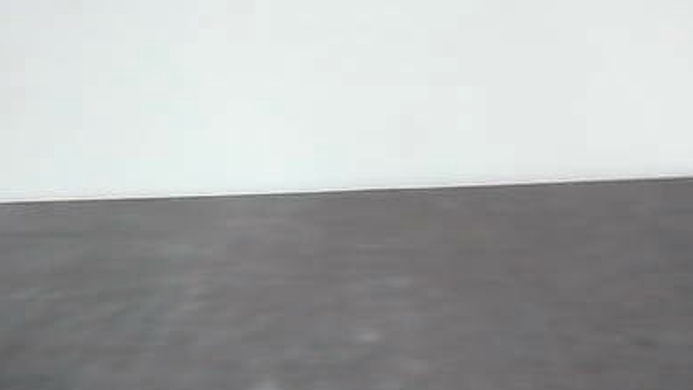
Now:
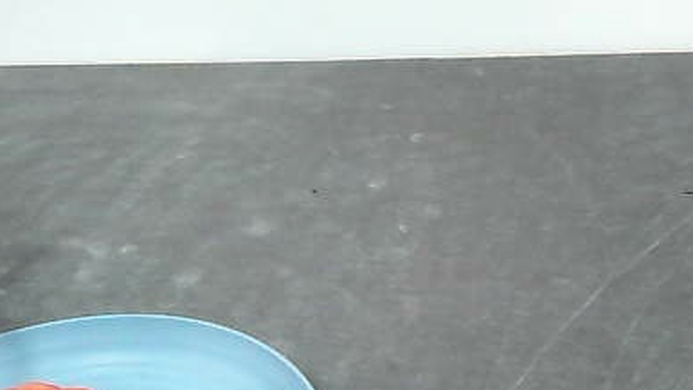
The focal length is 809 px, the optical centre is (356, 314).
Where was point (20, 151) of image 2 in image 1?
[42, 305]
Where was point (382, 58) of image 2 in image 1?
[363, 188]
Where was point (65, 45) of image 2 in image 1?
[71, 183]
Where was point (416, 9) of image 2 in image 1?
[392, 146]
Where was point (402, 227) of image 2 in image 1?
[393, 385]
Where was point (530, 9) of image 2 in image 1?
[494, 145]
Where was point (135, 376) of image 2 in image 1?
out of view
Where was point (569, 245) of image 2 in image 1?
out of view
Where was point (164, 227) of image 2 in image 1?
out of view
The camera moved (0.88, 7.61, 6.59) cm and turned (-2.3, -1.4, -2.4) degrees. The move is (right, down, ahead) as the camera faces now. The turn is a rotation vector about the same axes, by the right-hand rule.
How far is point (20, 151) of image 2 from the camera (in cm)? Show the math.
In image 1: (42, 305)
Lens distortion: small
With the camera's turn undone = (42, 305) rotated by (2.3, 1.4, 2.4) degrees = (65, 260)
Disparity in y = 260 - 151 = 109 px
Pixels from centre = 260 - 314 = -54 px
Depth = (focal length * move down - pixels from centre * move ahead) / disparity = (809 * 7.61 - (-54) * 6.59) / 109 = (6156.49 - (-355.86)) / 109 = 6512.35 / 109 = 59.7 cm
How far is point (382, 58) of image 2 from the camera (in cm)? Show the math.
In image 1: (363, 188)
Lens distortion: small
With the camera's turn undone = (363, 188) rotated by (2.3, 1.4, 2.4) degrees = (389, 155)
Disparity in y = 155 - 58 = 97 px
Pixels from centre = 155 - 314 = -159 px
Depth = (focal length * move down - pixels from centre * move ahead) / disparity = (809 * 7.61 - (-159) * 6.59) / 97 = (6156.49 - (-1047.81)) / 97 = 7204.3 / 97 = 74.3 cm
